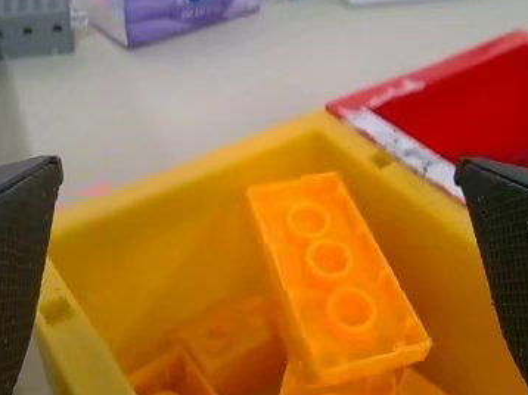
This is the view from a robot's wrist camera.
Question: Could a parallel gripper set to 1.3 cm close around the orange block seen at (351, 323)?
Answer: Nope

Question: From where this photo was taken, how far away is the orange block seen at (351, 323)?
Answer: 15.5 cm

